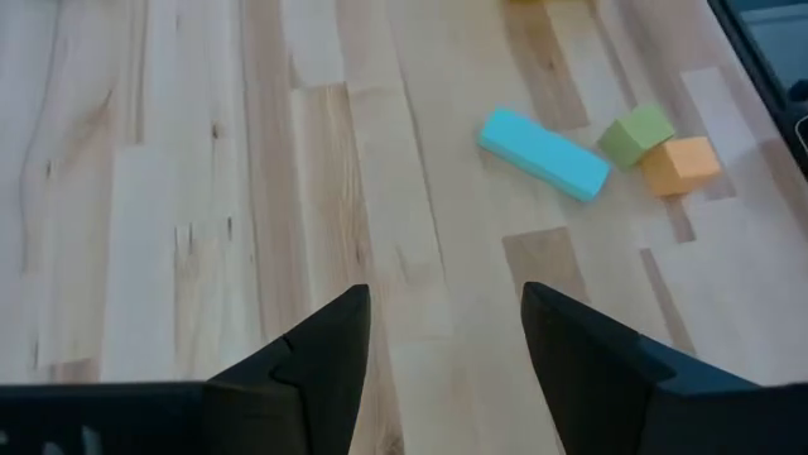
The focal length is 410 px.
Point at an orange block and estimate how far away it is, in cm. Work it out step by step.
Position in the image: (679, 164)
Edge pixels: (669, 141), (691, 190)
Apparent size = sqrt((691 - 669)^2 + (190 - 141)^2) = 54 px
Physical size ≈ 3.6 cm
Depth = focal length * physical size / apparent size = 410 * 3.6 / 54 = 27.3 cm
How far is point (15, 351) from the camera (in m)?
0.250
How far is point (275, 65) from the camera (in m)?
0.325
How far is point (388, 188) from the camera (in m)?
0.290
